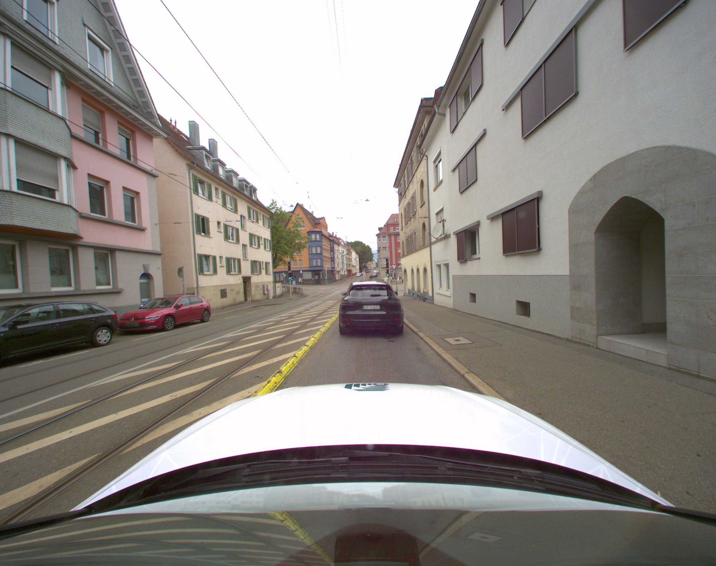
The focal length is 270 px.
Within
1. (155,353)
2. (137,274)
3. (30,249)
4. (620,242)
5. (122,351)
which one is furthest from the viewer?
(137,274)

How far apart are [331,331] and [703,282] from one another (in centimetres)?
774

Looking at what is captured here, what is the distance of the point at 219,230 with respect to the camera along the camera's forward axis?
22.9 meters

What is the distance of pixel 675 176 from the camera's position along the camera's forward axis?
361 cm

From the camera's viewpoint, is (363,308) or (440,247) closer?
(363,308)

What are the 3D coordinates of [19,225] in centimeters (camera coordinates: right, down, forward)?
(-1138, -182, 888)

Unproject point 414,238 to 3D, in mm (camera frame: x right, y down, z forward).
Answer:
(4494, -3688, 23215)

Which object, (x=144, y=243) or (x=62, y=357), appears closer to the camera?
(x=62, y=357)

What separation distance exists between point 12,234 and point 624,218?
1728cm

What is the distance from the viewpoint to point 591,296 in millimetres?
5068

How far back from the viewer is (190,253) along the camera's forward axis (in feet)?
61.8

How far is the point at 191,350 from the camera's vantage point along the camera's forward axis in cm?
682

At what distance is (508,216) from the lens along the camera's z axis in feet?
25.6

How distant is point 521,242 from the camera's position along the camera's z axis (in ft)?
23.1

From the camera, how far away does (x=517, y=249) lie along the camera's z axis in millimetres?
7277

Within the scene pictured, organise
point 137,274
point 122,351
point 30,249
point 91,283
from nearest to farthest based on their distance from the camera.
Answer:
point 122,351, point 30,249, point 91,283, point 137,274

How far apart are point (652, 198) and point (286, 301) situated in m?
28.1

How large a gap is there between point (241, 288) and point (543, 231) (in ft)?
83.8

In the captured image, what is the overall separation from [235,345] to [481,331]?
667 cm

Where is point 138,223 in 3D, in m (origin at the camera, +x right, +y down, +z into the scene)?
(-12.35, -3.12, 14.74)

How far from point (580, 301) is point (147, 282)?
63.0ft

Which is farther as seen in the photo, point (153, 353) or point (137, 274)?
point (137, 274)

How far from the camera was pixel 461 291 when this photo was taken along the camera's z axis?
11922mm
